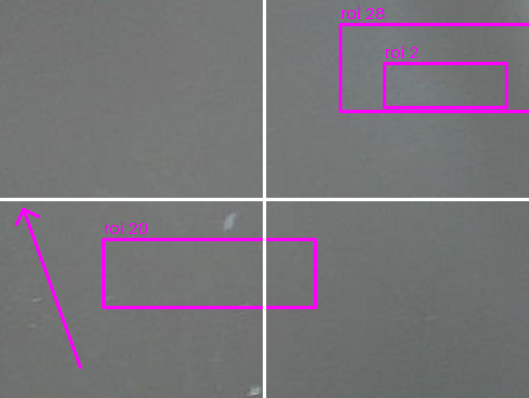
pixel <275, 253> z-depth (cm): 30.1
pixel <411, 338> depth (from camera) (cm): 29.7
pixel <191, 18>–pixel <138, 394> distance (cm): 16.0
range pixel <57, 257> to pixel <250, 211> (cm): 8.0
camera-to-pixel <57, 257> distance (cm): 29.3
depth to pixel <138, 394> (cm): 28.3
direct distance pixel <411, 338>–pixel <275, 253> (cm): 6.4
